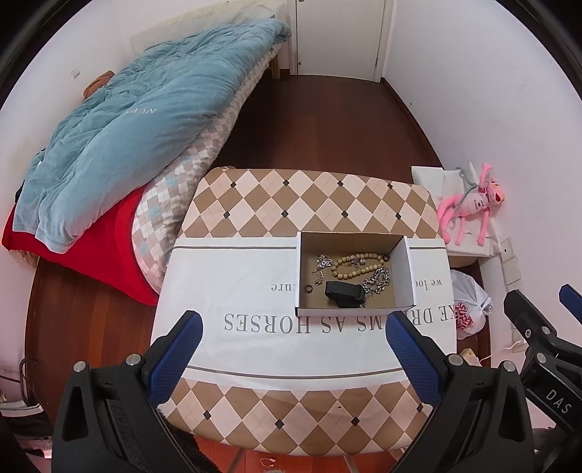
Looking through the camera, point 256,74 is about 90.6 cm away.
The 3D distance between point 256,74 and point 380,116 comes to 97.4 cm.
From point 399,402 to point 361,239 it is 29.0 cm.
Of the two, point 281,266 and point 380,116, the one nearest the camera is point 281,266.
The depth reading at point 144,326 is 74.2 cm.
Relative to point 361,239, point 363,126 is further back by 95.6 cm.
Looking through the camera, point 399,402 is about 27.4 cm away.
